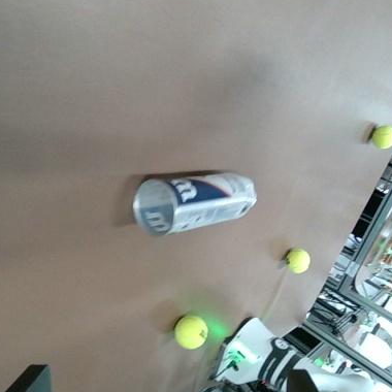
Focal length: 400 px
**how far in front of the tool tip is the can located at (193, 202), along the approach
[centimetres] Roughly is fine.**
Around 39cm forward.

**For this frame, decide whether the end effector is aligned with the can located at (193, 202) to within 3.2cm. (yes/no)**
no

